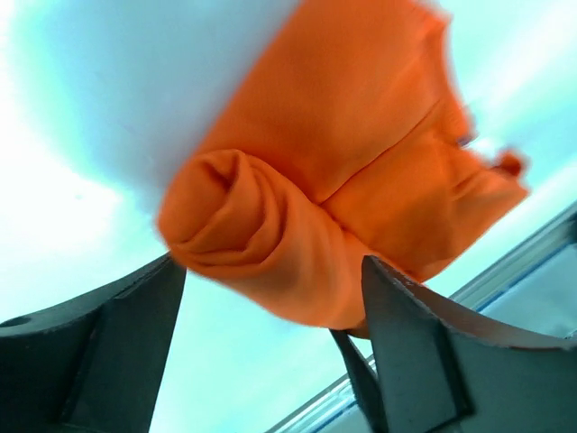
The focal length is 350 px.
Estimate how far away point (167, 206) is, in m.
0.136
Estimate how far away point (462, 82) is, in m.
0.185
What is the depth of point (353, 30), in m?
0.138
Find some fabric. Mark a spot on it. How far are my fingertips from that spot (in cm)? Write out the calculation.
Where the fingertips would meet: at (273, 260), depth ≈ 14.9 cm
Fabric: at (331, 162), depth ≈ 16.7 cm
Ahead = object depth - fingertip depth = 16.7 - 14.9 = 1.8 cm
Right of the fingertips ≈ 2.7 cm
Down from the fingertips ≈ -4.4 cm
Straight-line distance = sqrt(ahead^2 + right^2 + down^2) = sqrt(1.8^2 + 2.7^2 + (-4.4)^2) = 5.5 cm
